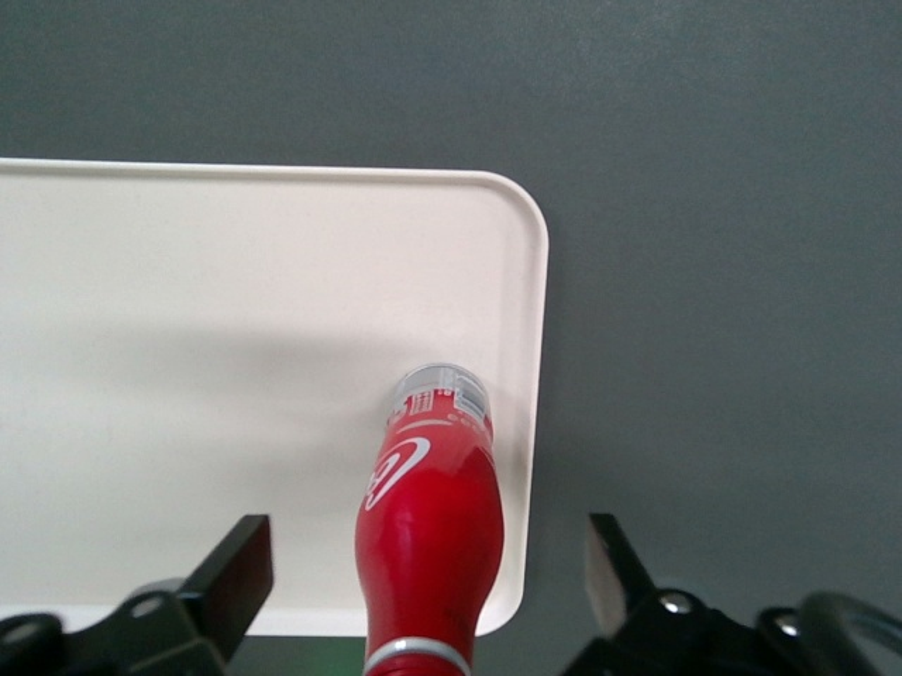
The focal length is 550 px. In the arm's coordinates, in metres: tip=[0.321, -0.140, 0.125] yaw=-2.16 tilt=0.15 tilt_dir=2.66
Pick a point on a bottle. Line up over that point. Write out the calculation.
Bottle: pixel (429, 507)
Spot straight below the gripper: (423, 525)
Error right in the image ≈ 0.002 m
Error up in the image ≈ 0.007 m
Image right, in the arm's axes = (cos(yaw), sin(yaw)) = (cos(-2.16), sin(-2.16)) = (-0.556, -0.831)
Image up, in the arm's axes = (-sin(yaw), cos(yaw)) = (0.831, -0.556)
Move = error right × image right + error up × image up = 0.002 × (-0.556, -0.831) + 0.007 × (0.831, -0.556) = (0.005, -0.006) m
New position = tip + move = (0.321, -0.140) + (0.005, -0.006) = (0.326, -0.146) m
Distance to move = √(0.005² + (-0.006)²) = 0.008 m
Lined up before moving (within 0.02 m)? 0.008 < 0.02, so yes
